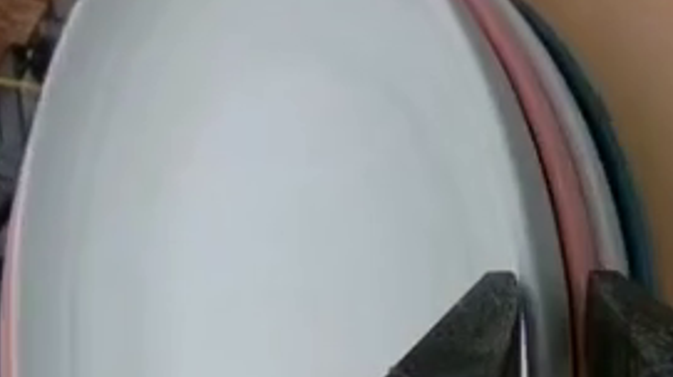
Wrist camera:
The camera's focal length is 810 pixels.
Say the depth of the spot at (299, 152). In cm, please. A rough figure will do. 20 centimetres
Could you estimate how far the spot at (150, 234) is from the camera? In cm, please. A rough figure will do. 24 centimetres
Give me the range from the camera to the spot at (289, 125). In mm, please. 200 millimetres
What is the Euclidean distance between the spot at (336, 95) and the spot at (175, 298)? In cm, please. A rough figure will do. 8 centimetres
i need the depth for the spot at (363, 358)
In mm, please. 181 millimetres
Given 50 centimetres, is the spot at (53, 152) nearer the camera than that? Yes
